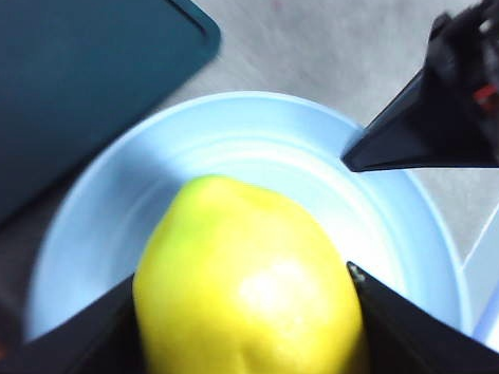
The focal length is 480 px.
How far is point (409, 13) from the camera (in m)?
0.46
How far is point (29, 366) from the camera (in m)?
0.08
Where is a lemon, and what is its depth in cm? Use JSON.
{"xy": [248, 310], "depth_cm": 9.0}
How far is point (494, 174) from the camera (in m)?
0.40
